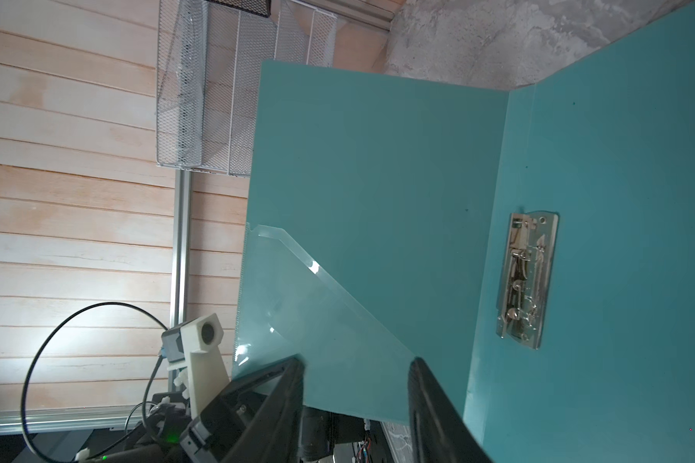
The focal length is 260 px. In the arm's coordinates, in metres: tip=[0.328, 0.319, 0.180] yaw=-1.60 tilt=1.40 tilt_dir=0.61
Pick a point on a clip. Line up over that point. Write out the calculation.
Clip: at (526, 281)
Going straight down, the gripper lands at: (651, 367)
Offset right in the image ≈ -0.054 m
Offset up in the image ≈ 0.055 m
Image right, in the arm's axes = (cos(yaw), sin(yaw)) = (cos(-1.60), sin(-1.60)) = (-0.029, -1.000)
Image up, in the arm's axes = (-sin(yaw), cos(yaw)) = (1.000, -0.029)
Move = offset right × image right + offset up × image up = -0.054 × (-0.029, -1.000) + 0.055 × (1.000, -0.029) = (0.057, 0.052) m
Target = tip + move = (0.328, 0.319) + (0.057, 0.052) = (0.385, 0.371) m
Distance to move = √(0.057² + 0.052²) = 0.077 m
Lined up before the move (within 0.02 m)? 0.077 ≥ 0.02, so no
